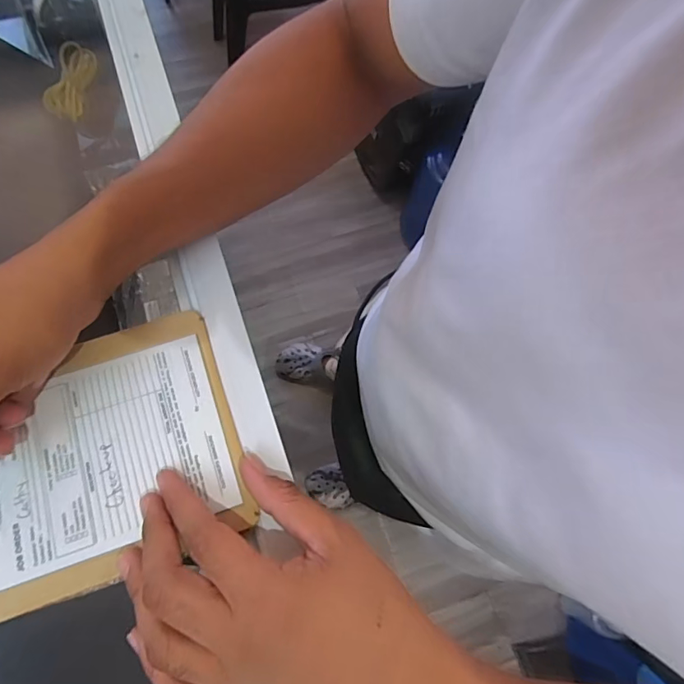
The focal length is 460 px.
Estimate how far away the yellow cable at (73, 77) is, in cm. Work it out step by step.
Edge pixels: (84, 47), (59, 117)
True span ~ 10.0 cm
Span in the image = sqrt((84 - 59)**2 + (117 - 47)**2) = 74 px
Depth = focal length * true span / span in the image = 460 * 10.0 / 74 = 62.2 cm
